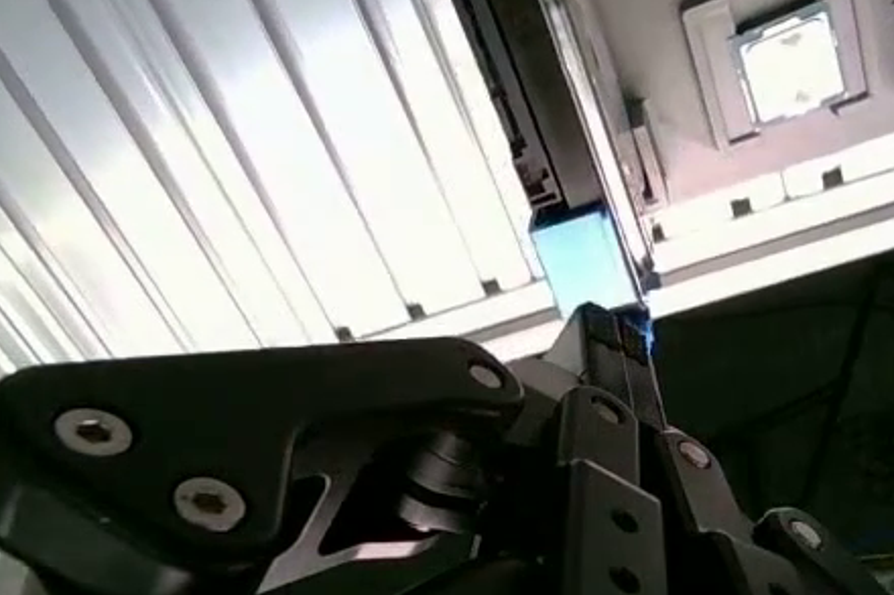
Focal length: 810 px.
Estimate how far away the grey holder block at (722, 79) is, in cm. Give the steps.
Real size ≈ 5.3 cm
Edge pixels: (703, 1), (737, 139)
Size in pixels = sqrt((737 - 703)^2 + (139 - 1)^2) = 142 px
Depth = focal length * real size / size in pixels = 810 * 5.3 / 142 = 30.2 cm
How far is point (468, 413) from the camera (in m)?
0.107
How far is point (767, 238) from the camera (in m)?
0.363
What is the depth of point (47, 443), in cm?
6.9
